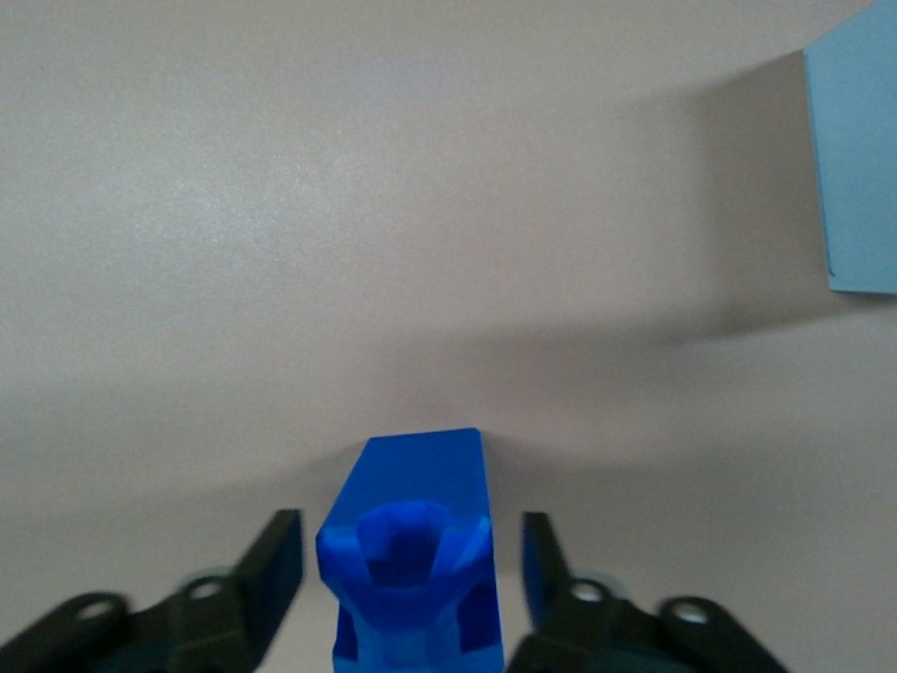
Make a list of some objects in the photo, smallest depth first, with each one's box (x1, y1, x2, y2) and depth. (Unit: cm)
1. blue plastic block: [317, 429, 503, 673]; 14.6 cm
2. blue plastic block: [804, 0, 897, 293]; 17.6 cm

